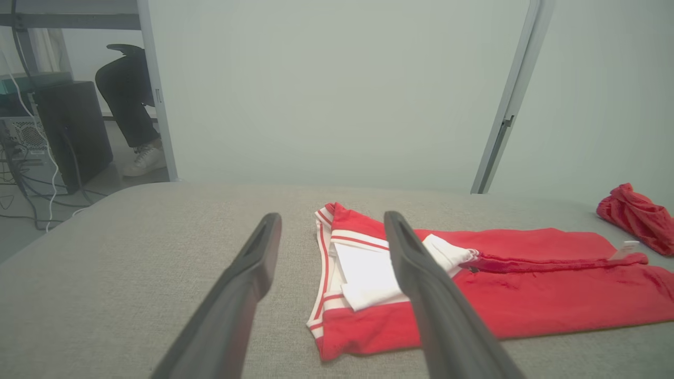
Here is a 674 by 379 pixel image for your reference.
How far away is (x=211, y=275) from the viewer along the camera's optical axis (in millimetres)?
273

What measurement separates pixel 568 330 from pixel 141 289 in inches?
16.49

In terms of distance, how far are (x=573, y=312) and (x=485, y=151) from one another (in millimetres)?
670

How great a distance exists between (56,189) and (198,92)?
3.373 ft

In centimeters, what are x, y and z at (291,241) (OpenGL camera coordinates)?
(-5.8, -5.1, -33.1)

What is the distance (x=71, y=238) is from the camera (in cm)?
32.5

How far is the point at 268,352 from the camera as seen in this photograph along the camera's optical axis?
8.22 inches

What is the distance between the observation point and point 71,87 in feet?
3.864

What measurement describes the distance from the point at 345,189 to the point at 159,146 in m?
1.558

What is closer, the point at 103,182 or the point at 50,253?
the point at 50,253

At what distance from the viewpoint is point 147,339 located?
8.22 inches

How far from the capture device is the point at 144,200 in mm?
424

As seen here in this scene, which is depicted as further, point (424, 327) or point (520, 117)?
point (520, 117)

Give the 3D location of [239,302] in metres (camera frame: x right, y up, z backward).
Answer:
(-0.025, -0.026, -0.066)

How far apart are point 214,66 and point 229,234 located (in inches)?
21.71

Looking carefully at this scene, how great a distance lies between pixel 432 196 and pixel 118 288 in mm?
486

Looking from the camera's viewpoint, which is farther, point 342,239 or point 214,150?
point 214,150

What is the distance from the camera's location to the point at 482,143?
80.2cm

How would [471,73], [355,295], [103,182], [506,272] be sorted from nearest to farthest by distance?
[355,295]
[506,272]
[471,73]
[103,182]

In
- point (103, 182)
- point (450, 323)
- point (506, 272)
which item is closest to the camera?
point (450, 323)

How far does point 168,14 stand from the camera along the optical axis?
2.008 ft

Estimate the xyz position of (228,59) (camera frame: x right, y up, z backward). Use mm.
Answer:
(-283, 373, -666)

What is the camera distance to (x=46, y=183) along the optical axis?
1077mm
